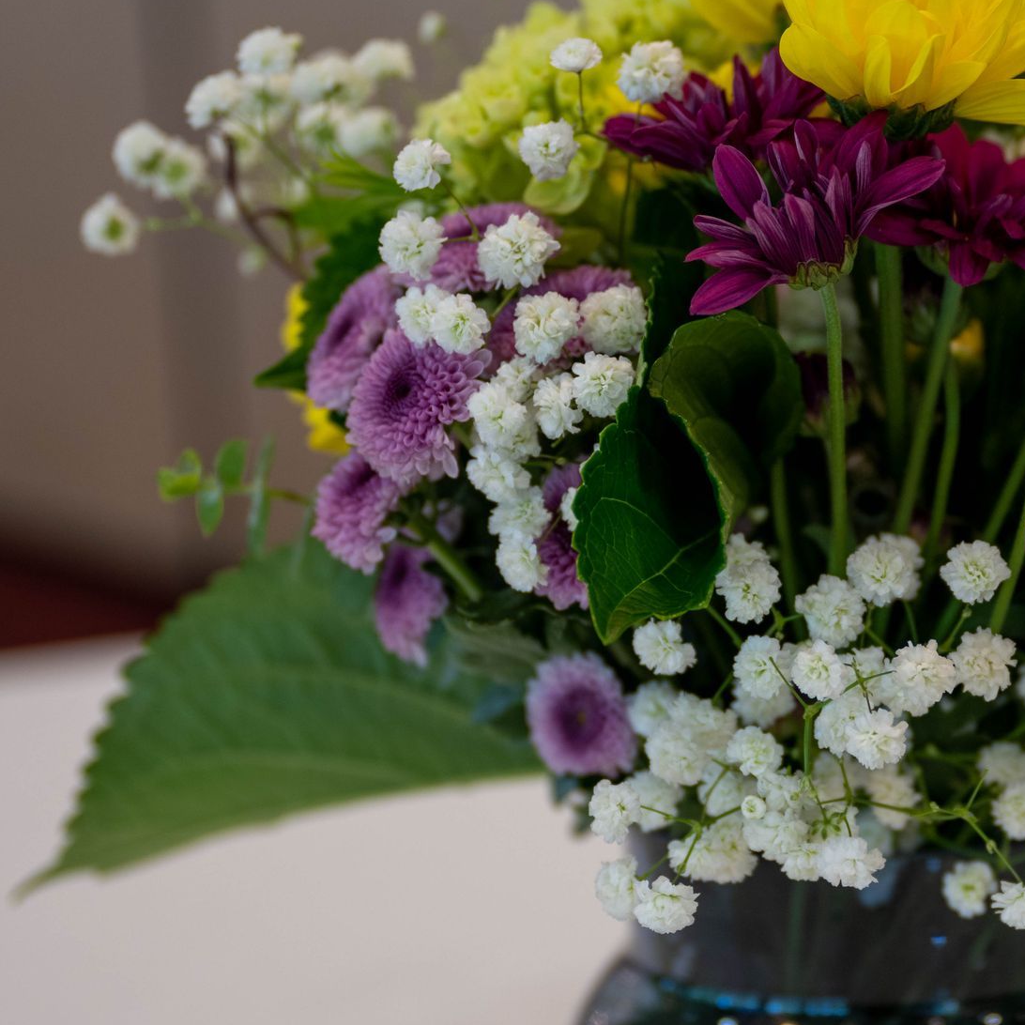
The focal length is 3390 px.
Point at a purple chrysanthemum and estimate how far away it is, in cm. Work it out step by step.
Pixel: (803, 209)
Opposite edges: (689, 303), (936, 153)
Size in the image = √((936 − 689)² + (303 − 153)²) = 289 px
Real size ≈ 4.7 cm
Depth = focal length × real size ÷ size in the image = 3390 × 4.7 ÷ 289 = 55.1 cm
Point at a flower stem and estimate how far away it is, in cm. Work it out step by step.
Pixel: (835, 422)
Opposite edges: (829, 278), (840, 571)
Size in the image = √((840 − 829)² + (571 − 278)²) = 293 px
Real size ≈ 4.8 cm
Depth = focal length × real size ÷ size in the image = 3390 × 4.8 ÷ 293 = 55.5 cm
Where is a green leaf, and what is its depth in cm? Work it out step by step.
Pixel: (268, 715)
Opposite edges: (85, 774), (451, 674)
Size in the image = √((451 − 85)² + (774 − 674)²) = 379 px
Real size ≈ 8.2 cm
Depth = focal length × real size ÷ size in the image = 3390 × 8.2 ÷ 379 = 73.3 cm
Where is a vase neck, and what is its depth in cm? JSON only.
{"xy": [883, 941], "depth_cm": 65.0}
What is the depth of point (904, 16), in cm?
54.5
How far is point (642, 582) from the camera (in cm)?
56.8
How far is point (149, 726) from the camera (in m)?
0.74
